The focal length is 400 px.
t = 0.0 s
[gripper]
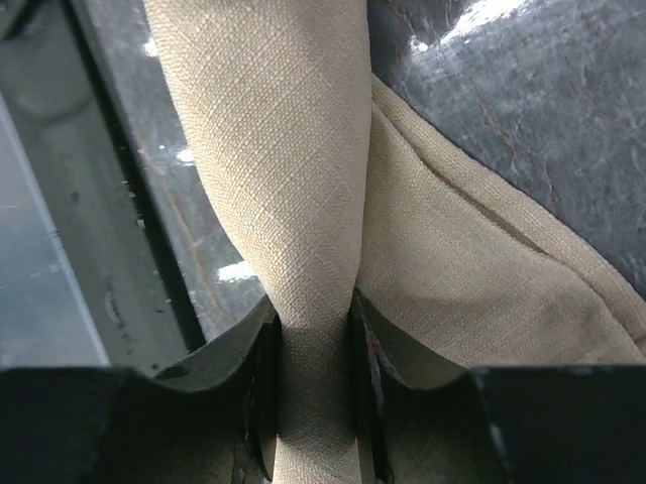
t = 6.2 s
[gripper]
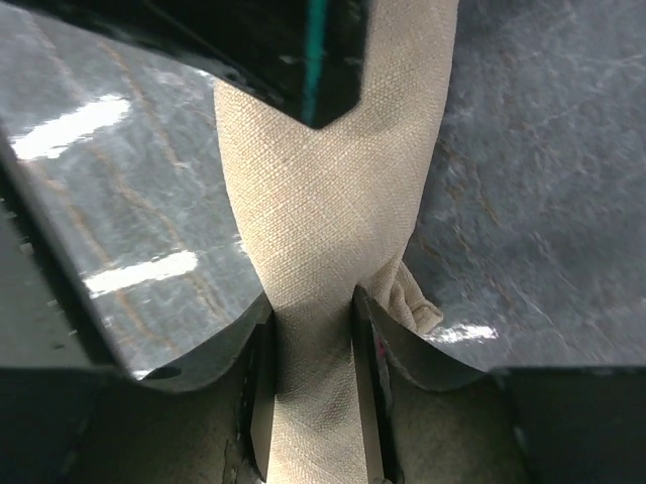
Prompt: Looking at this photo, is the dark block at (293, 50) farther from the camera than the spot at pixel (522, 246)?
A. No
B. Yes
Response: A

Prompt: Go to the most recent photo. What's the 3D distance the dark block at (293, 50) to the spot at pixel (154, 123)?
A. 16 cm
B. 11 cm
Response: B

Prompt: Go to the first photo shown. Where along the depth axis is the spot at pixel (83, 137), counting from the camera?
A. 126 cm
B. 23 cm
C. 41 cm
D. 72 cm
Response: B

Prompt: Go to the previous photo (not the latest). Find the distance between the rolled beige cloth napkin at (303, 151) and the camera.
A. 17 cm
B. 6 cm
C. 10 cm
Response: C

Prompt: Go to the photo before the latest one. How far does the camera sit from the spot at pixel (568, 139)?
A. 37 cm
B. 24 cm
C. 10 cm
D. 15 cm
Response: C

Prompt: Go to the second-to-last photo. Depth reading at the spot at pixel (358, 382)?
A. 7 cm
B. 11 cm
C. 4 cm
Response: B

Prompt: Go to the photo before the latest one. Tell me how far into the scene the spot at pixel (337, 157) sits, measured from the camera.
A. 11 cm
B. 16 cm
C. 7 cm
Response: A

